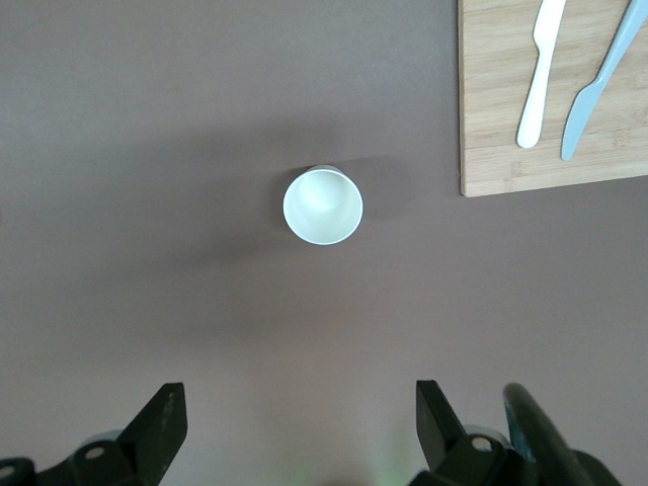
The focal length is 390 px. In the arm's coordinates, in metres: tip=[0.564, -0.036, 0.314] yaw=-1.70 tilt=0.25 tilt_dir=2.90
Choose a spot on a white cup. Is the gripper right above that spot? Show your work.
White cup: at (322, 199)
Where the gripper would land: (321, 200)
Error right in the image ~ 0.001 m
Error up in the image ~ 0.000 m
Image right, in the arm's axes = (cos(yaw), sin(yaw)) = (cos(-1.70), sin(-1.70)) = (-0.129, -0.992)
Image up, in the arm's axes = (-sin(yaw), cos(yaw)) = (0.992, -0.129)
Move = error right * image right + error up * image up = 0.001 * (-0.129, -0.992) + 0.000 * (0.992, -0.129) = (0.000, -0.001) m
Goal = tip + move = (0.564, -0.036) + (0.000, -0.001) = (0.564, -0.037) m
Length of the move = sqrt(0.000**2 + (-0.001)**2) = 0.001 m
Lined up (within 0.02 m)? 0.001 < 0.02, so yes
